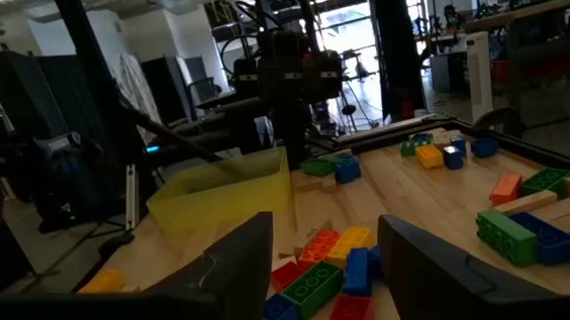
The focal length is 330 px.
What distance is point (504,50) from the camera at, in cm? 300.5 cm.
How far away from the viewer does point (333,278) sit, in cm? 33.5 cm.
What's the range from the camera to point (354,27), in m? 4.479 m.
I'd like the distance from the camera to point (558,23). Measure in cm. 283.5 cm.
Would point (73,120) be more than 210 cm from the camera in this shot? Yes.
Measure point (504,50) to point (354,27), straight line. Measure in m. 2.004 m.
